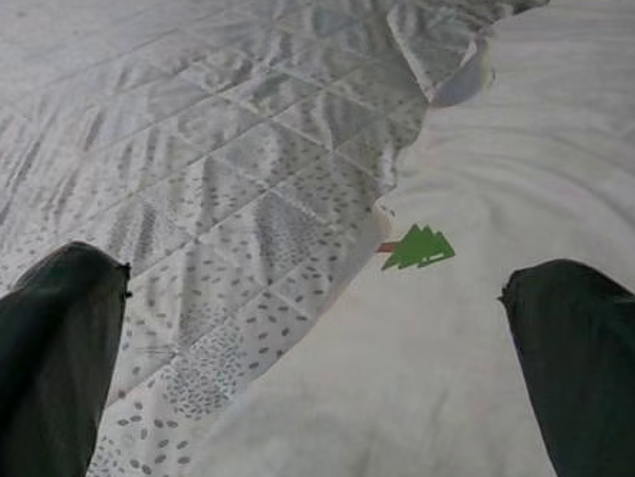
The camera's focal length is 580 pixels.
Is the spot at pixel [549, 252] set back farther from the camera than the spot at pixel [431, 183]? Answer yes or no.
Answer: no
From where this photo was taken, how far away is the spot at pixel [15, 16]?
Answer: approximately 960 mm
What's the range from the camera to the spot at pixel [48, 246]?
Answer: approximately 572 mm
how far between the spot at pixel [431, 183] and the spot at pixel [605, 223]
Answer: approximately 117 mm
